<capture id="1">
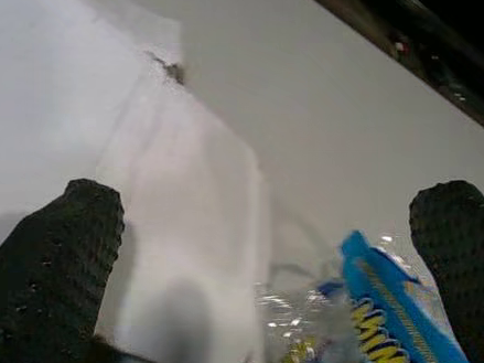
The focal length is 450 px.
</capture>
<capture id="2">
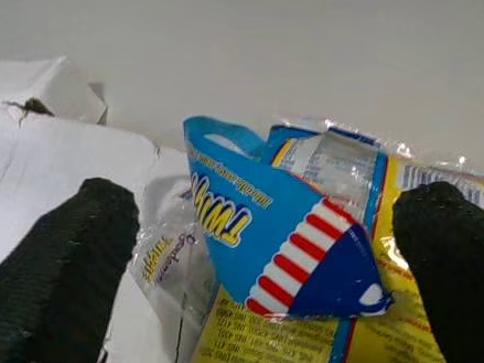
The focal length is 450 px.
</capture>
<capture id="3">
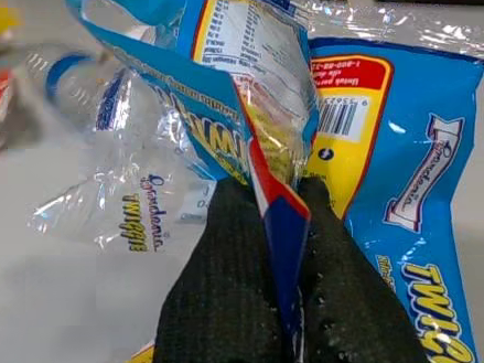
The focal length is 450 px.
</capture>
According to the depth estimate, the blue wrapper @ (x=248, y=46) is 4.3 inches from the camera.
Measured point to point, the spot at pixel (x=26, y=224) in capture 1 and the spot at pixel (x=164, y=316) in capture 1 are 2.4 inches apart.
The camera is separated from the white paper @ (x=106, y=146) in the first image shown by 5.7 inches.
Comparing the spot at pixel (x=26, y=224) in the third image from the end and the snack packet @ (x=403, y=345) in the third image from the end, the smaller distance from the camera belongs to the spot at pixel (x=26, y=224) in the third image from the end.
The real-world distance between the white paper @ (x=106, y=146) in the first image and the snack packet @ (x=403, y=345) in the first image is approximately 4.2 inches.
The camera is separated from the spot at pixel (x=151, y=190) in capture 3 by 4.8 inches.
